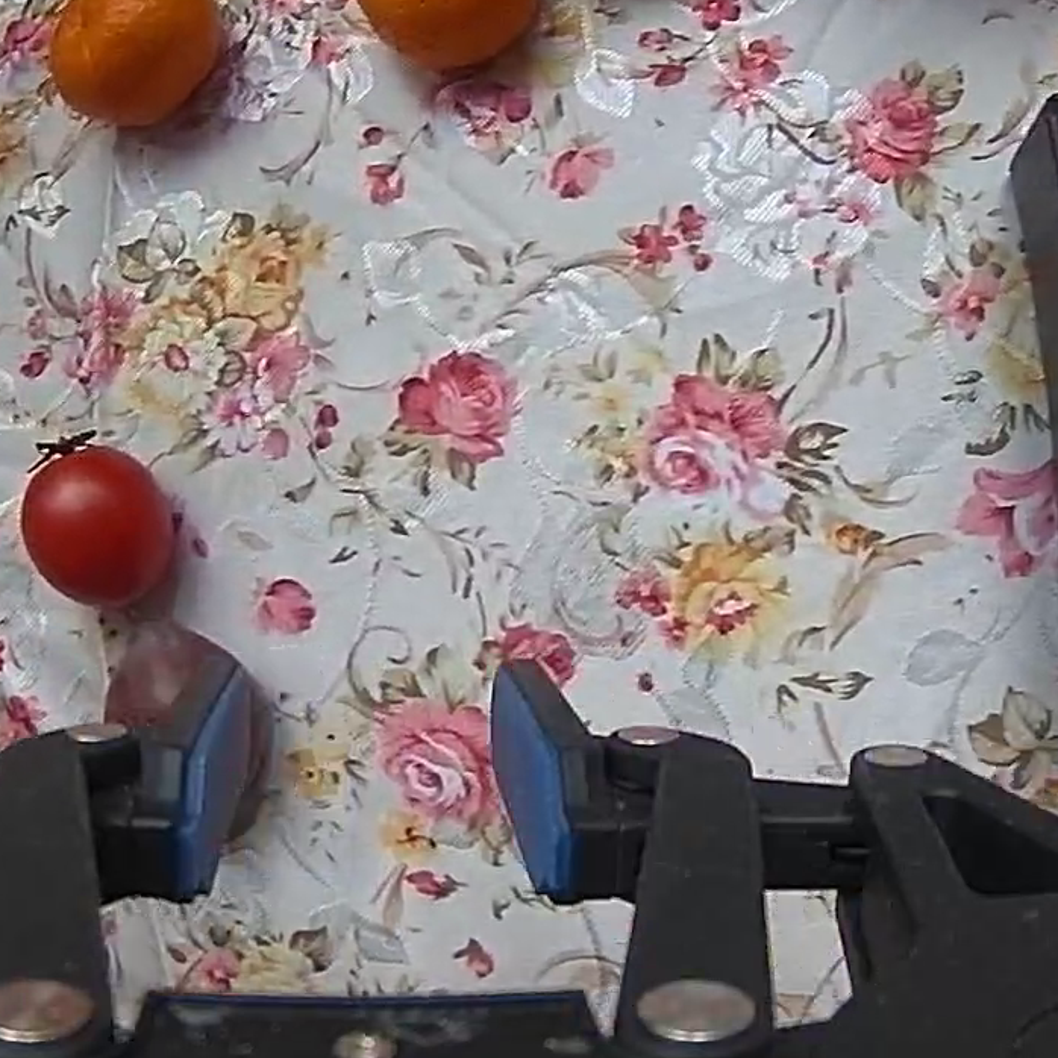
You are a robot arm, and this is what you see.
To put the cherry tomato at (96, 528) dead centre, is aiming the camera a bit more to the left the correct fix?
A) yes
B) no
A) yes
Sharing only one half of the picture, right or left, which half would mostly show the cherry tomato at (96, 528)?
A) left
B) right
A) left
